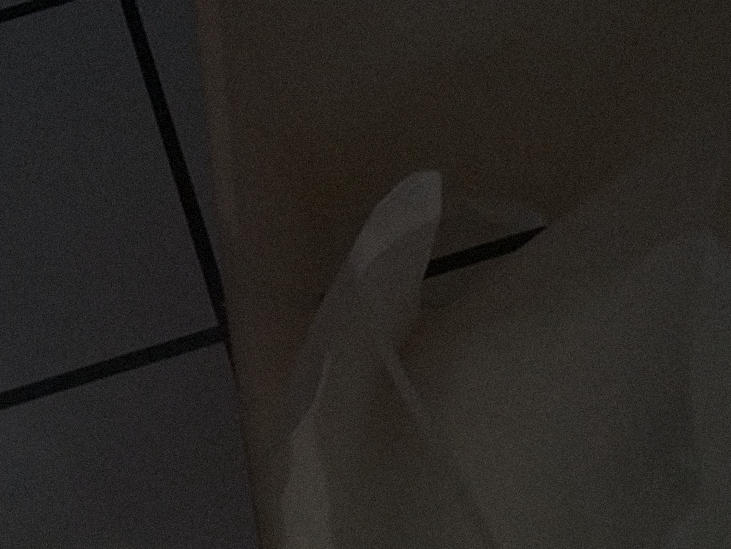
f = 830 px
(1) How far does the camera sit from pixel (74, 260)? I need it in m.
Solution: 0.191 meters
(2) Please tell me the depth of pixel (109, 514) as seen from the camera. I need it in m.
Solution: 0.173 meters
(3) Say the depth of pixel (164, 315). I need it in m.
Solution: 0.188 meters
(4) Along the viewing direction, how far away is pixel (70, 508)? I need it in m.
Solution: 0.173 meters
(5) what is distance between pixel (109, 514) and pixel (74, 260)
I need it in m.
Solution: 0.060 meters
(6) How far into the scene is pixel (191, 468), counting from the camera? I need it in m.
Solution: 0.178 meters
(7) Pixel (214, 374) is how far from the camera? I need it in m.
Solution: 0.185 meters
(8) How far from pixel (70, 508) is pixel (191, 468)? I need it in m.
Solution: 0.028 meters
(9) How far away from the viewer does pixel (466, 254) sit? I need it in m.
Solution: 0.197 meters
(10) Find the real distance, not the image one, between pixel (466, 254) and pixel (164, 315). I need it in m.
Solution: 0.071 meters
